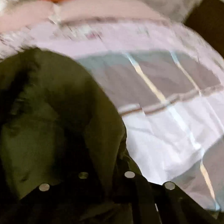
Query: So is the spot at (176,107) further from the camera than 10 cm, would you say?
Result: Yes
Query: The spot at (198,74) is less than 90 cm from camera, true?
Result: Yes
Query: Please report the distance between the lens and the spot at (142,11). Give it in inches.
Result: Looks like 26.2 in.
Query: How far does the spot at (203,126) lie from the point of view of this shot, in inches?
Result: Estimated at 11.2 in.
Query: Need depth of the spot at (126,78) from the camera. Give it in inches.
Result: Its depth is about 12.7 in.
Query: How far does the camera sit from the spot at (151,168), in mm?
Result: 208 mm, roughly.
